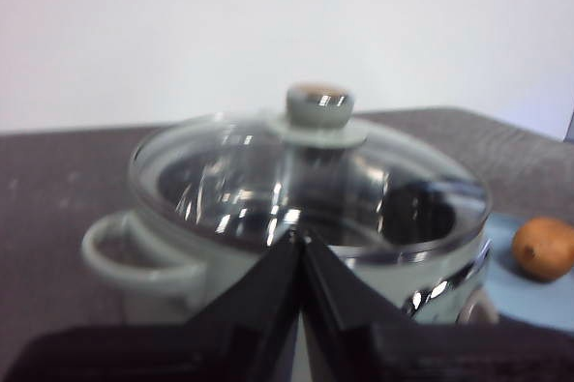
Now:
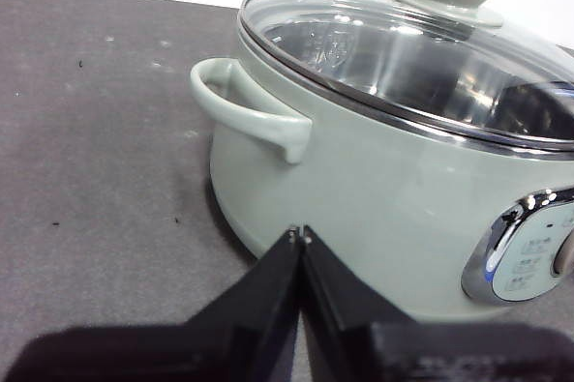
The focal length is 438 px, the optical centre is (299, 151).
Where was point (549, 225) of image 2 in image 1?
[436, 316]
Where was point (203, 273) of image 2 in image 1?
out of view
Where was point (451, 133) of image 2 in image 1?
hidden
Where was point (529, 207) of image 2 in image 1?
[416, 304]
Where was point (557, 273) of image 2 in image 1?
hidden
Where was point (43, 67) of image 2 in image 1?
out of view
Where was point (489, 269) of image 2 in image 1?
hidden
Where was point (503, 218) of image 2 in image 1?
hidden
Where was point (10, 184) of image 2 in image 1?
out of view
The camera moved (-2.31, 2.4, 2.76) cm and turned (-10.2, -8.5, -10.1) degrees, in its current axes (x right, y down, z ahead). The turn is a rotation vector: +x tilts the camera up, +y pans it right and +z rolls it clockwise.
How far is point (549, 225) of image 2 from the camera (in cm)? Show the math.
Same point in image 1: (436, 316)
Lens distortion: small
Without the rotation = (436, 316) rotated by (10.2, 8.5, 10.1) degrees = (476, 265)
Parallax in x = 476 - 549 = -73 px
Pixels from centre = 476 - 299 = 177 px
Depth = (focal length · move right - pixels from centre · move ahead) / parallax = (438 · (-2.31) - 177 · 2.76) / (-73) = (-1011.78 - 488.52) / (-73) = -1500.3 / (-73) = 20.6 cm
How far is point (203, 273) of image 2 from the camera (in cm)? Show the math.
Same point in image 1: out of view, so can't triangulate
Depth ≈ 26.8 cm
